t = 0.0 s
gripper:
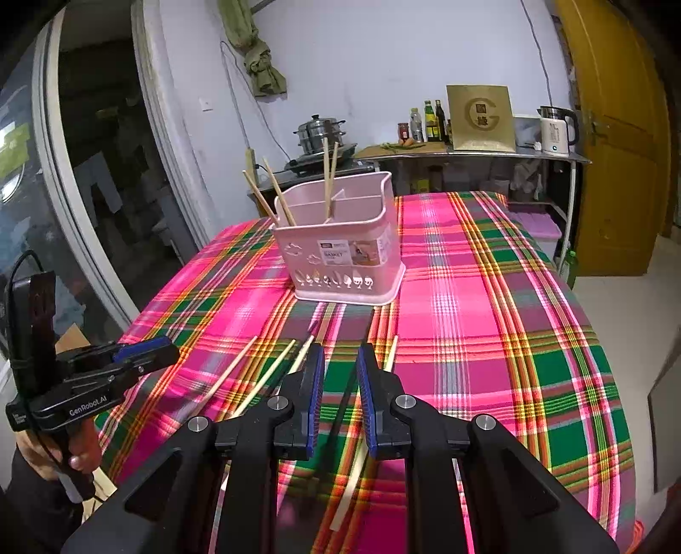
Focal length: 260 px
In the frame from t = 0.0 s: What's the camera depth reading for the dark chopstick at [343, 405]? approximately 22.1 cm
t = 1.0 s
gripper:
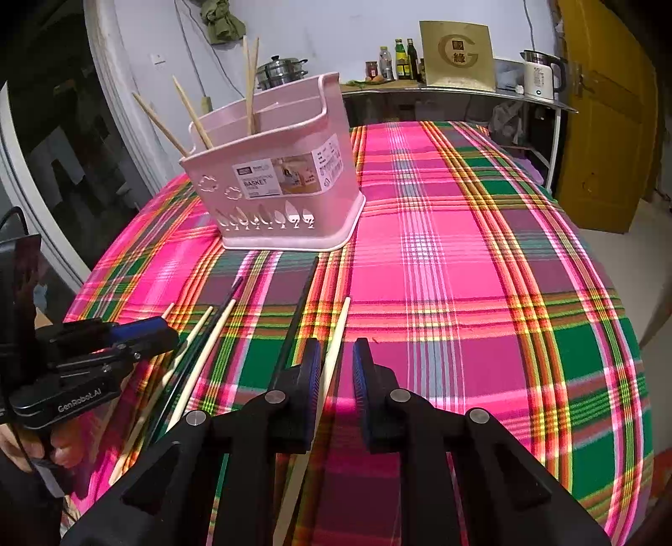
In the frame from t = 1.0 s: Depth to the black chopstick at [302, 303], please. approximately 18.7 cm
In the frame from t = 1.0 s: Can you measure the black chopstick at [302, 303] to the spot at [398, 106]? approximately 137.9 cm
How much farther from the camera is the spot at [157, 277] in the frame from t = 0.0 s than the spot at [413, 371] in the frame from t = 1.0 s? 233.6 cm
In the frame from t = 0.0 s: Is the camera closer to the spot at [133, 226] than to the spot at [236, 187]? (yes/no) no
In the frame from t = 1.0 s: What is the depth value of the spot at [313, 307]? approximately 18.3 cm
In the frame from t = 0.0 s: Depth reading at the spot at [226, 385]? approximately 26.7 cm
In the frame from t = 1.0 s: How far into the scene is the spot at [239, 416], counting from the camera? approximately 6.6 cm
